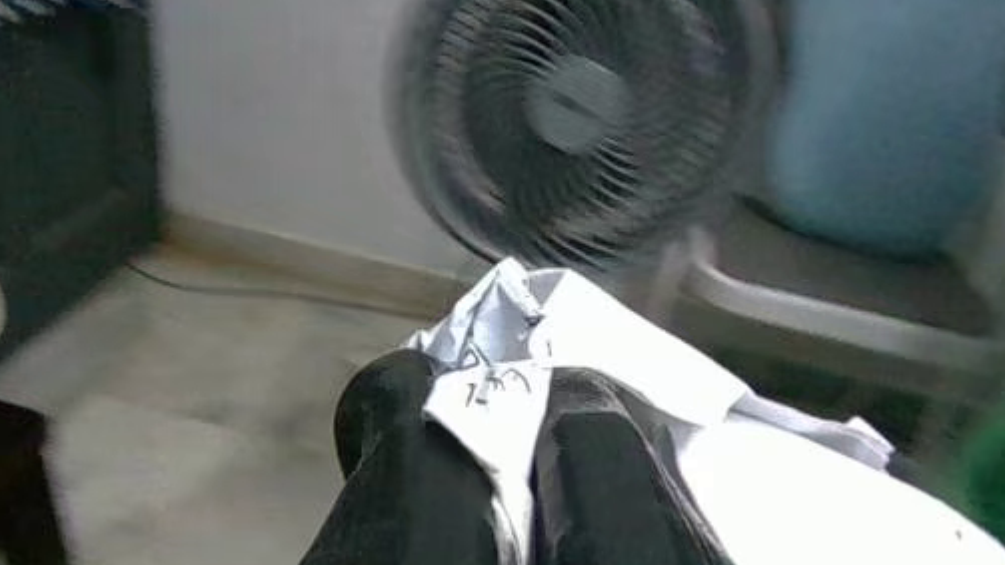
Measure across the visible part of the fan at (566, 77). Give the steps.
Physical size ≈ 24.1 cm
Edges: (411, 12), (740, 151)
Size in the image = √((740 - 411)² + (151 - 12)²) = 357 px
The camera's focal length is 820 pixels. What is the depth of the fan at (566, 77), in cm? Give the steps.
Distance = focal length · physical size / size in the image = 820 · 24.1 / 357 = 55.4 cm
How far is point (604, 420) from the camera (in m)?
0.073
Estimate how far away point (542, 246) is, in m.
0.600
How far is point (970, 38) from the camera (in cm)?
100.6
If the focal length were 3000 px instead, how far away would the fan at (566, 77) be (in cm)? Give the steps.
Distance = focal length · physical size / size in the image = 3000 · 24.1 / 357 = 202.5 cm
